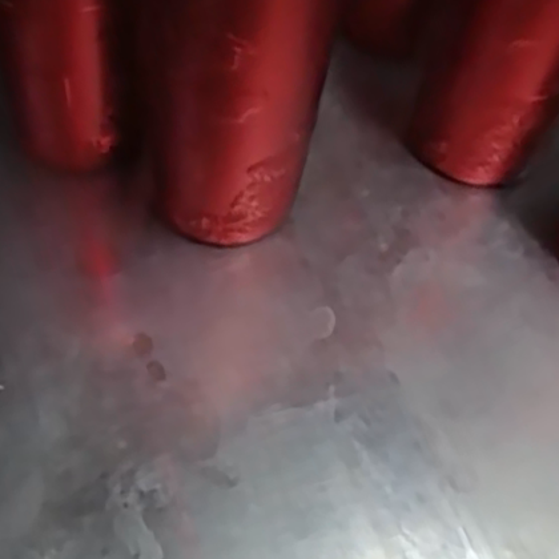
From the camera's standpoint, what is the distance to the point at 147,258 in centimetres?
42.0

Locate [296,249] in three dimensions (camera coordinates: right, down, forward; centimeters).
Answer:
(0.7, -1.6, 43.4)

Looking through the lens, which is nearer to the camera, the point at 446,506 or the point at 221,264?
the point at 446,506

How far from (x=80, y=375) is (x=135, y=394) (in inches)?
1.08

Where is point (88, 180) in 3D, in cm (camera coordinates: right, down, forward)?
(-10.4, -5.4, 44.2)

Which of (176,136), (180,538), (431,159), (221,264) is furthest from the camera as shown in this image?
(431,159)

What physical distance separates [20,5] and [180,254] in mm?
144

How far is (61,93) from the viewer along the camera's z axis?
0.41 meters

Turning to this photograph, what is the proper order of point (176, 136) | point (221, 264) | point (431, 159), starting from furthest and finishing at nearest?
1. point (431, 159)
2. point (221, 264)
3. point (176, 136)

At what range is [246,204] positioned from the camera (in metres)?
0.40

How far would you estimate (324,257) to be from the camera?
0.43 metres

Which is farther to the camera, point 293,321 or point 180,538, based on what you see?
point 293,321

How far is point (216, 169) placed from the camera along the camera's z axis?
1.231 ft

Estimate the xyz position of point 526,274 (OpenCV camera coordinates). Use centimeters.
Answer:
(12.4, -0.3, 44.4)

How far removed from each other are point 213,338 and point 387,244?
0.11 meters

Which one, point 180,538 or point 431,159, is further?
point 431,159

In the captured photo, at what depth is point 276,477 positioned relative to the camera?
35.7cm

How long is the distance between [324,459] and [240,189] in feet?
0.41

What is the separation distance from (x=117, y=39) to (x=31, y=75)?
0.06 meters

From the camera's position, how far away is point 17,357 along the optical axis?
1.237 feet

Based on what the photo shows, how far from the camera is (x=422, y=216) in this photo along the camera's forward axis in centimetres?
45.7

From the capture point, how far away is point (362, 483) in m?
0.36

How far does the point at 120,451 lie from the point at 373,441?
0.359ft
